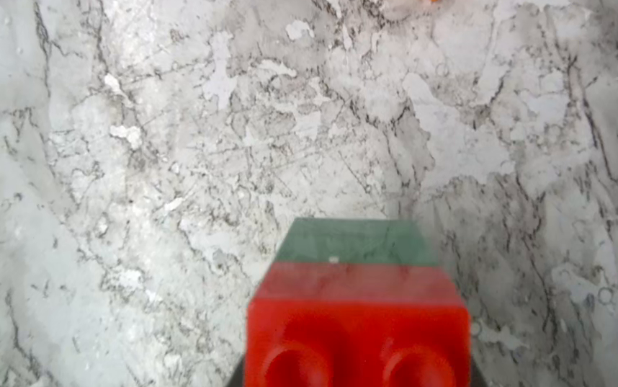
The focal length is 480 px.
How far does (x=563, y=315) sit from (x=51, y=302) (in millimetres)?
182

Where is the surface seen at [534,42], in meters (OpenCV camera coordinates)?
(0.083, -0.052, 0.166)

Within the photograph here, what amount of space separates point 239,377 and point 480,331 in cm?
11.2

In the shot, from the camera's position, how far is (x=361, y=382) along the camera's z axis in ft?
0.228

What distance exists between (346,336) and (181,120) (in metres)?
0.130

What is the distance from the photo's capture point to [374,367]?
2.72 inches

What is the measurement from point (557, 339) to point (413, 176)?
0.238ft

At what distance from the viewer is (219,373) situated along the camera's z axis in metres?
0.185

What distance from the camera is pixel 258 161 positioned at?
0.179m

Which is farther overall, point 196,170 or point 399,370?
point 196,170

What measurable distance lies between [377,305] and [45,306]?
0.160 metres

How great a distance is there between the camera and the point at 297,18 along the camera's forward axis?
0.174 m

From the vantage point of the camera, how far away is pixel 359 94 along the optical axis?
0.570 feet

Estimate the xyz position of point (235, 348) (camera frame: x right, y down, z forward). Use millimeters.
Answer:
(-25, 49, 184)

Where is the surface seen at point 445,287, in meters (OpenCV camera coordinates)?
(0.021, 0.013, 0.075)

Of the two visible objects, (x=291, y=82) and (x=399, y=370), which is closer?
(x=399, y=370)

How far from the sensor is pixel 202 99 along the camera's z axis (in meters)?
0.179

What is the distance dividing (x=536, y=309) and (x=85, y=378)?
6.32 inches

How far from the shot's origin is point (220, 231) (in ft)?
0.596

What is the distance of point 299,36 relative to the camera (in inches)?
6.85

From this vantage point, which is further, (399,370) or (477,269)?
(477,269)
